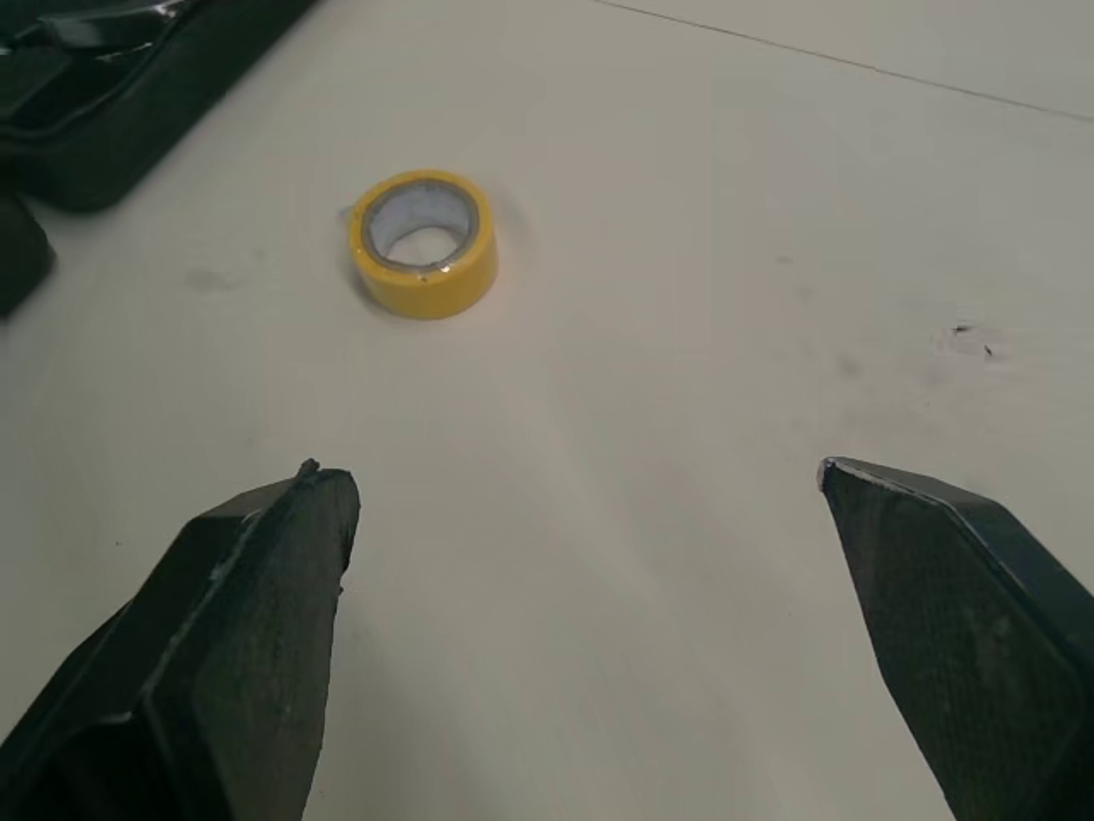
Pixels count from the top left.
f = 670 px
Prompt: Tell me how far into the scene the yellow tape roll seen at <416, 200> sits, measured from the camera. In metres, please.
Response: 0.219

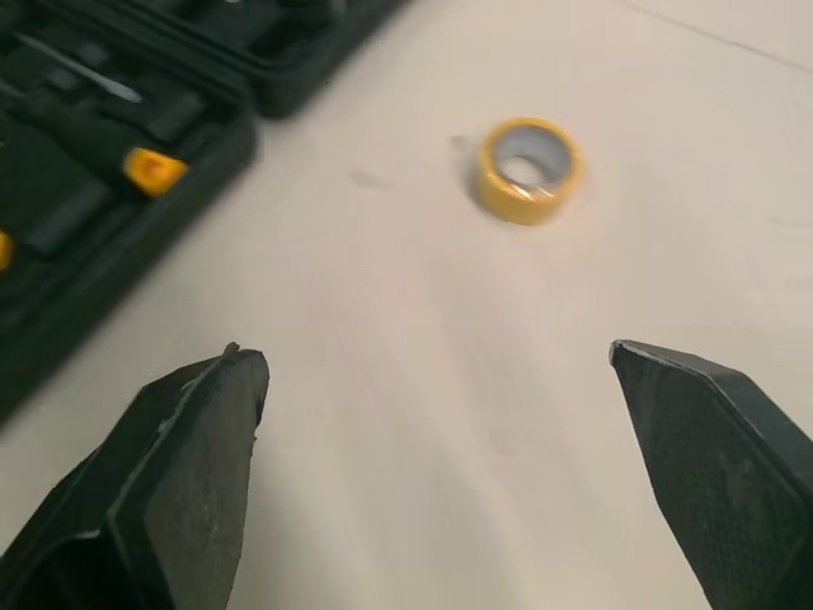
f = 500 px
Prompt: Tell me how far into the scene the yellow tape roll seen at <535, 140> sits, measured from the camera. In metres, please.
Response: 0.223

